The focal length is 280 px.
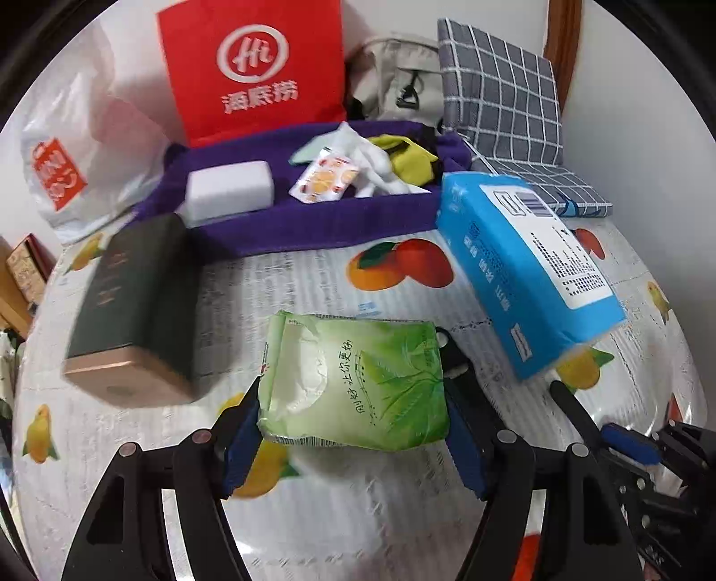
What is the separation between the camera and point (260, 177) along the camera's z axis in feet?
0.741

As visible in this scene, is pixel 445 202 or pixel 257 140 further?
pixel 257 140

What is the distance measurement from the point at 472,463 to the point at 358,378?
0.052 m

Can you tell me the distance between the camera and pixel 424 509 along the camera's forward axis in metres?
0.115

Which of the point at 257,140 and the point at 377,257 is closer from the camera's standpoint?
the point at 377,257

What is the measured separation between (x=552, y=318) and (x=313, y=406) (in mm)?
126

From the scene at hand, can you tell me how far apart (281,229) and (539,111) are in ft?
1.478

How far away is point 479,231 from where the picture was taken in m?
0.166

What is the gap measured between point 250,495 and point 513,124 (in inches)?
19.96

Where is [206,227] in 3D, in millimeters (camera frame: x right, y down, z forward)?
(-113, -64, 183)

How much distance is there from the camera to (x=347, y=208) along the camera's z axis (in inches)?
7.77

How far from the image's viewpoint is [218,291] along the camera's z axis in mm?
195

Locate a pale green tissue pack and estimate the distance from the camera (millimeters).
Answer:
(358, 380), 102 millimeters

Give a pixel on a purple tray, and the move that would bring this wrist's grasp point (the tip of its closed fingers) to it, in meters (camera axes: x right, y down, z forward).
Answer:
(313,224), offset (-0.030, -0.101, 0.070)

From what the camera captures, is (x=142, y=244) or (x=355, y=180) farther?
(x=355, y=180)

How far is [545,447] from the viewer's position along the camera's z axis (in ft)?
0.417

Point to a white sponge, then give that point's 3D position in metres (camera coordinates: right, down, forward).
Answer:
[228, 188], at (-0.112, -0.110, 0.212)

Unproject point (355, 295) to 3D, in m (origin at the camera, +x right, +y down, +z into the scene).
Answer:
(0.001, -0.010, 0.193)

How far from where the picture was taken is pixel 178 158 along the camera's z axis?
0.274 m

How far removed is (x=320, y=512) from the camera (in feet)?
0.376

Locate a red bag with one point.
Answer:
(255, 67)
